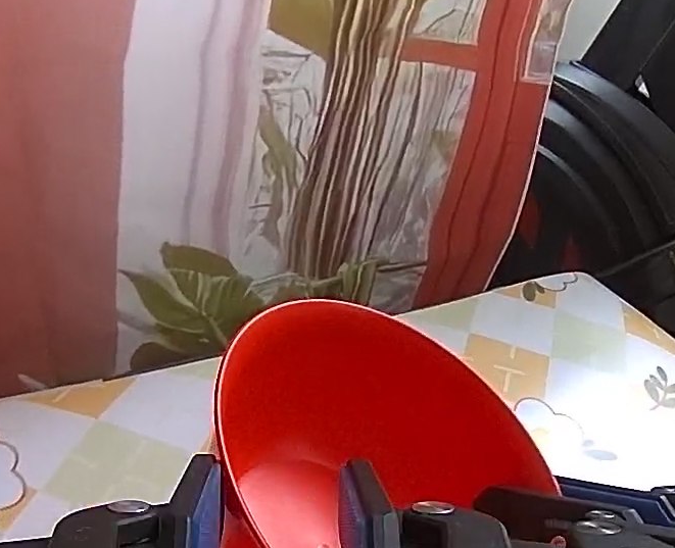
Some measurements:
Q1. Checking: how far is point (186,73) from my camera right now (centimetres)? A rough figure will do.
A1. 45cm

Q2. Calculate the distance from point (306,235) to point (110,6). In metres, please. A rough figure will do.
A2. 0.26m

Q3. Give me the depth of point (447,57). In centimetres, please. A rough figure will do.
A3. 58cm

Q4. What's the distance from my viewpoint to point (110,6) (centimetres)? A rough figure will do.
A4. 39cm

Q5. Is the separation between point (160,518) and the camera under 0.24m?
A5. yes

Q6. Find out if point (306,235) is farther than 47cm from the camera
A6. yes

